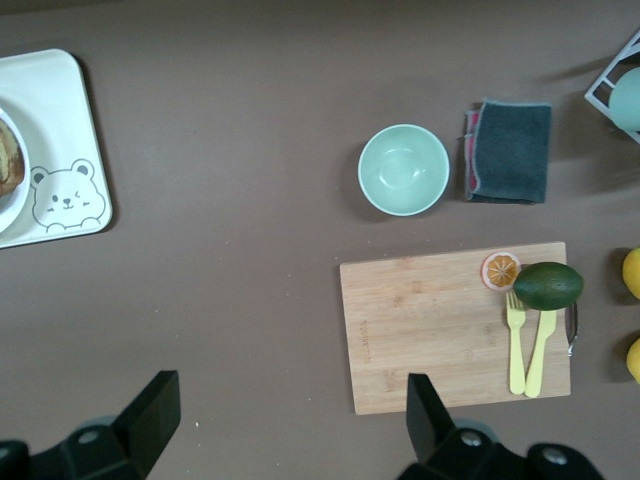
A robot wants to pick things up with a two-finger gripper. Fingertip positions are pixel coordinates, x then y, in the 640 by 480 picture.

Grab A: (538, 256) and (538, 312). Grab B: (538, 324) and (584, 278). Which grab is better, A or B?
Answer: A

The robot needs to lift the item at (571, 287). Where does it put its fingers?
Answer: [[544, 254], [545, 314]]

